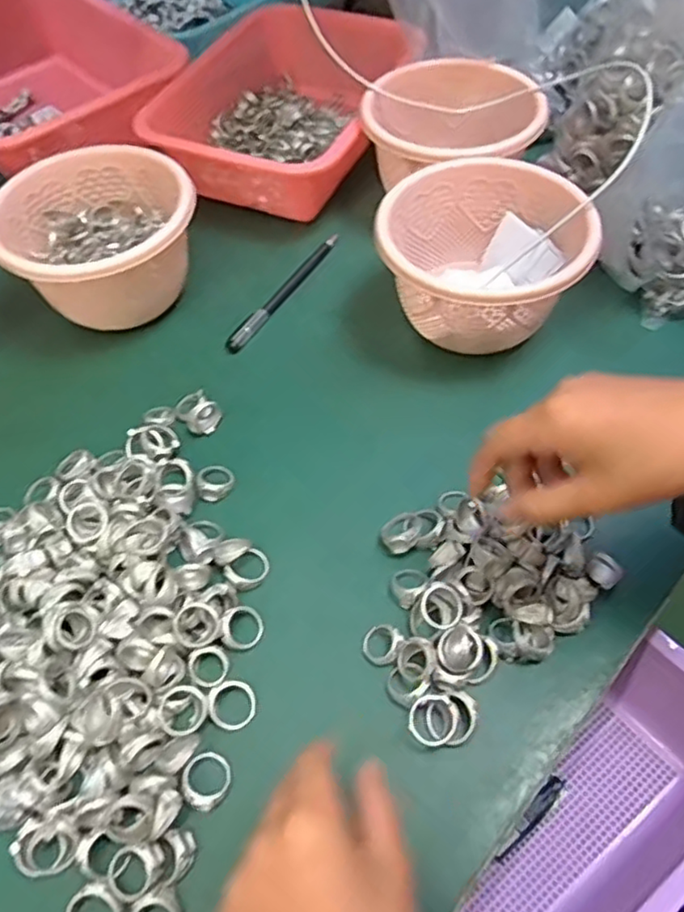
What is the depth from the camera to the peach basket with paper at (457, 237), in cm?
46.7
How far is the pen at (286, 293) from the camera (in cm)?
52.9
